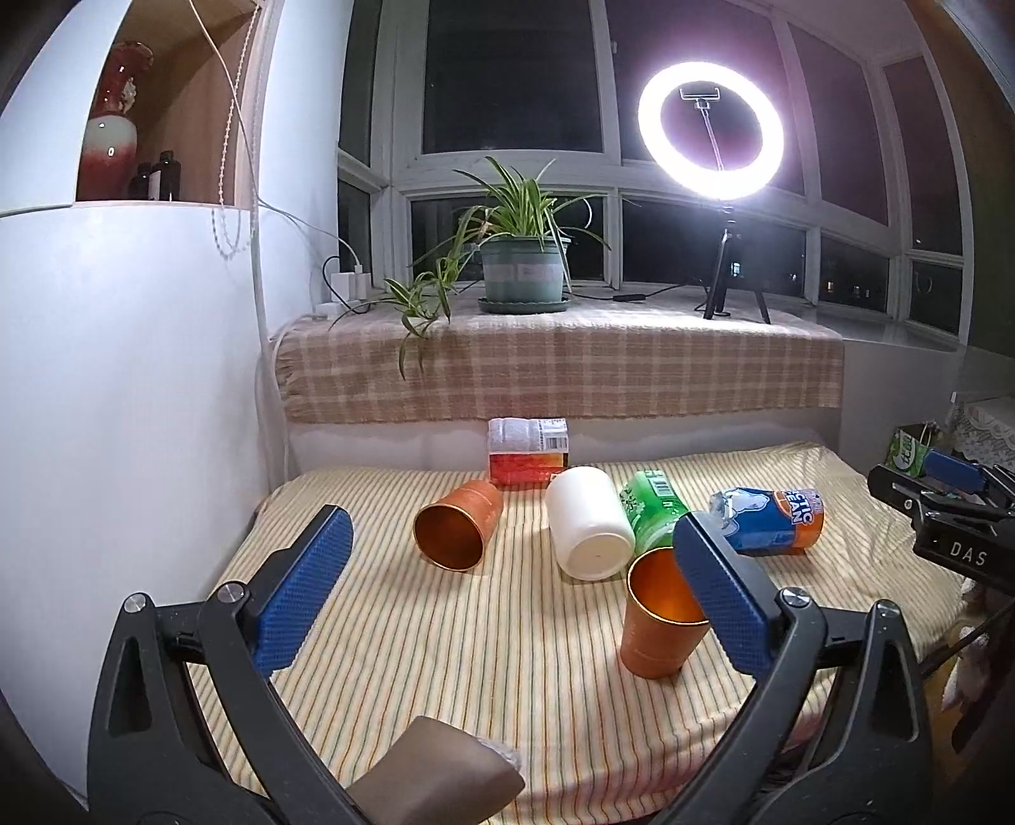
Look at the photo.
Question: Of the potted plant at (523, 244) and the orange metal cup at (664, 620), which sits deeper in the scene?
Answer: the potted plant

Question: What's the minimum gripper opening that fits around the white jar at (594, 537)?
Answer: 6.7 cm

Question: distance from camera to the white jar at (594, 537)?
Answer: 30.2 cm

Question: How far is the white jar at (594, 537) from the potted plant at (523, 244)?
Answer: 41.7 cm

